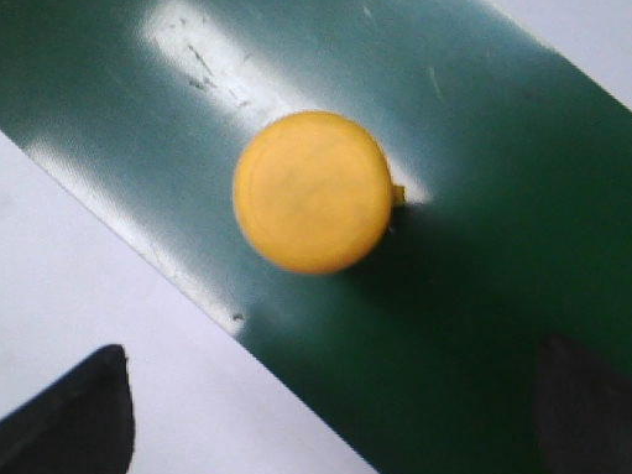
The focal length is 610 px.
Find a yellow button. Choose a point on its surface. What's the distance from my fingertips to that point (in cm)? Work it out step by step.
Where the fingertips would meet: at (345, 388), depth ≈ 11.7 cm
Yellow button: at (313, 192), depth ≈ 9.9 cm
Forward = object depth − fingertip depth = 9.9 − 11.7 = -1.8 cm
Right of the fingertips ≈ -0.6 cm
Down from the fingertips ≈ -3.7 cm
Straight-line distance = √(forward² + right² + down²) = √((-1.8)² + (-0.6)² + (-3.7)²) = 4.2 cm
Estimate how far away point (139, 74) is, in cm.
22.3
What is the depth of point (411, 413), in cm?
21.2
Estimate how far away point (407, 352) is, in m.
0.212
